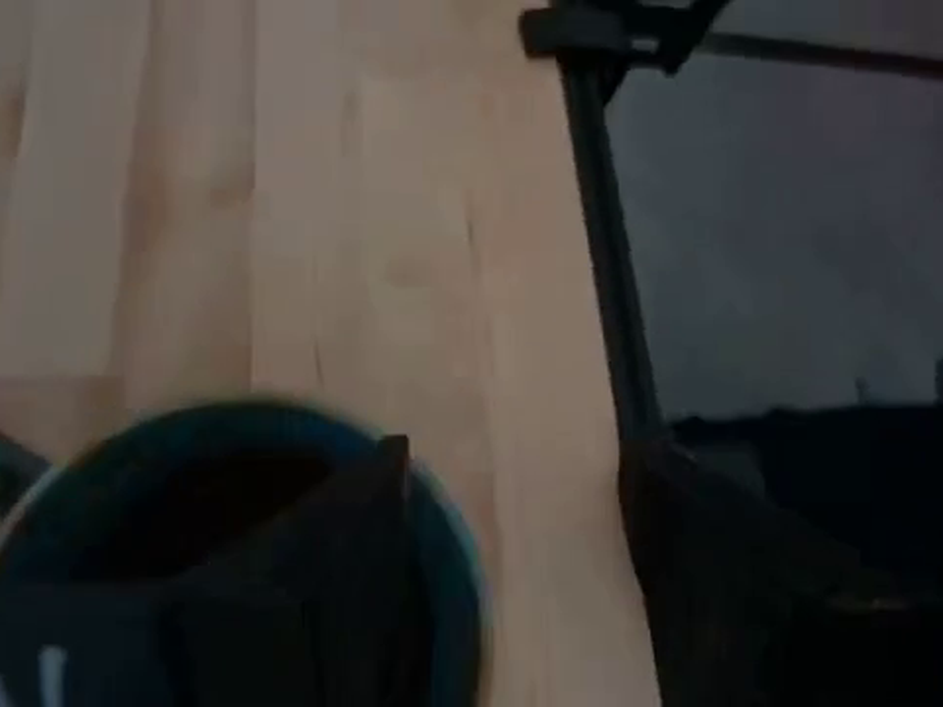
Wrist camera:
Prompt: In the approach direction, what's the distance between the fingertips and the dark mug at (99, 501)? [cm]
Response: 2.0 centimeters.

Prompt: What move in the plane perpendicular to the gripper's axis makes the tool tip face the dark mug at (99, 501) head-on?
A. right 8.9 centimeters and down 2.0 centimeters
B. left 8.9 centimeters and down 2.0 centimeters
Response: B.

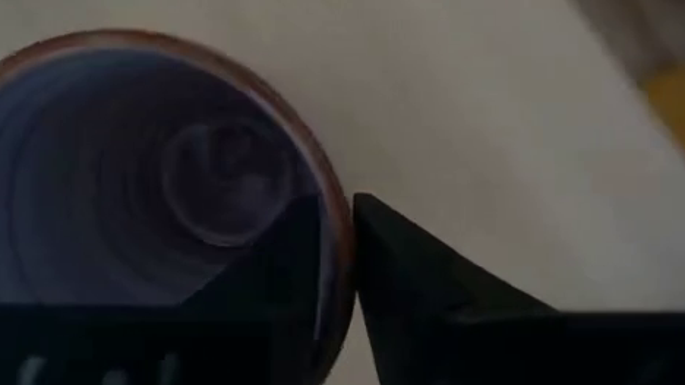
Prompt: In the approach direction, what's the distance between the fingertips and the lavender mug at (122, 191)?
A. 1.1 centimeters
B. 0.6 centimeters
C. 3.5 centimeters
D. 1.9 centimeters
Response: C.

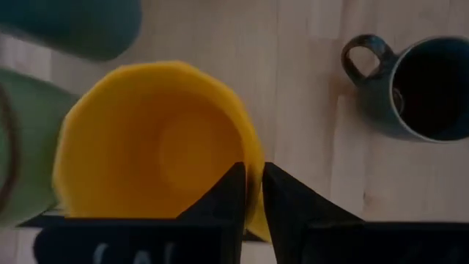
Prompt: In the approach direction, what's the distance between the fingertips and the orange mug at (153, 147)?
A. 3.5 centimeters
B. 2.3 centimeters
C. 5.3 centimeters
Response: A.

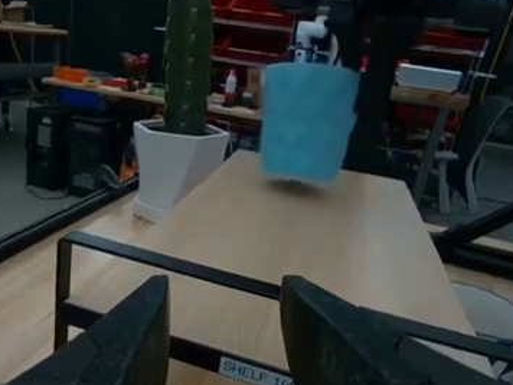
Prompt: In the approach direction, what's the distance between the fingertips and the blue mug at (309, 121)?
A. 30.8 centimeters
B. 133.6 centimeters
C. 64.2 centimeters
Response: A.

